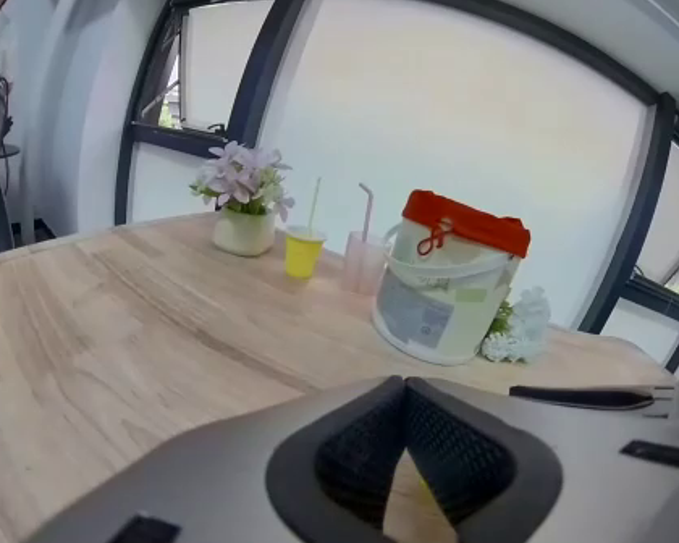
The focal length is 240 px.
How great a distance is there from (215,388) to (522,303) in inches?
15.31

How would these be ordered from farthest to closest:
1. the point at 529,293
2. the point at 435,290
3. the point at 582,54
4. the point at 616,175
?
the point at 616,175 > the point at 582,54 > the point at 529,293 > the point at 435,290

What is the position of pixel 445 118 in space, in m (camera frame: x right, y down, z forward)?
(0.360, -0.557, 0.720)

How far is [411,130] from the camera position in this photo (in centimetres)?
77.0

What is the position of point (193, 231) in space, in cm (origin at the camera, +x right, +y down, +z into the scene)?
(-30.2, -7.5, 48.2)

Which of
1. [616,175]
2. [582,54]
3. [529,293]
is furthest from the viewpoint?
[616,175]

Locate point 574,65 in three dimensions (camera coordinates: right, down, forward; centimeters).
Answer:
(87.2, -82.3, 46.6)

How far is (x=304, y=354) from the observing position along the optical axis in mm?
264

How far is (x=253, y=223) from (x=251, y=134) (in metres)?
0.693

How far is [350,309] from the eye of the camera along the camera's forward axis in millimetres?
372

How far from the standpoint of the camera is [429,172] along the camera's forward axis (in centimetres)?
79.5

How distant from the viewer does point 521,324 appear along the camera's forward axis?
29.1 centimetres

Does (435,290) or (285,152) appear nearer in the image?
(435,290)

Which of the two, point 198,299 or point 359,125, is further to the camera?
point 359,125

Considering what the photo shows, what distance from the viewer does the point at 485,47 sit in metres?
0.581

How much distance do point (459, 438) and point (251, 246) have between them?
17.21 inches

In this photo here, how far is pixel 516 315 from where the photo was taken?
296mm

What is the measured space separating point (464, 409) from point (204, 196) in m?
0.474

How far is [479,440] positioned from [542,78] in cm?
115.5

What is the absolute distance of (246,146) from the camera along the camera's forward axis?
2.985ft

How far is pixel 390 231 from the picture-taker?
338mm

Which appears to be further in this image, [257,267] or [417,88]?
[417,88]

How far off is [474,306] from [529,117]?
0.885 m
